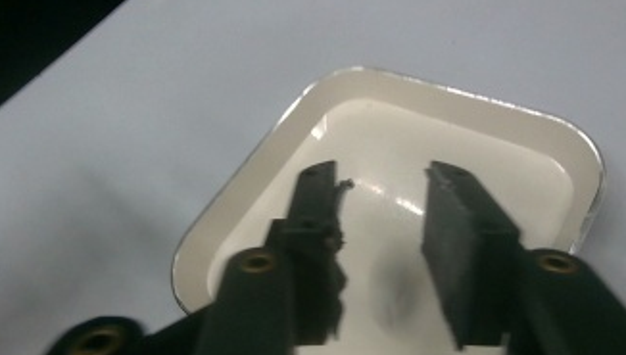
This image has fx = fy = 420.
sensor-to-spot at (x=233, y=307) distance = 63 millimetres
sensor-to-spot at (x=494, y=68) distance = 215 millimetres
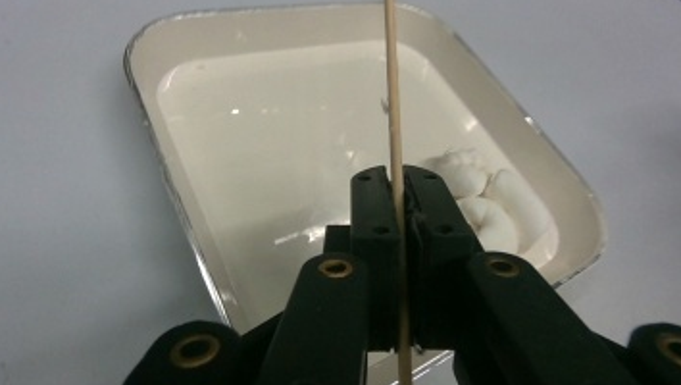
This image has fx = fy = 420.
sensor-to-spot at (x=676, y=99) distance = 274 millimetres
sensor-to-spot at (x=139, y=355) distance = 112 millimetres
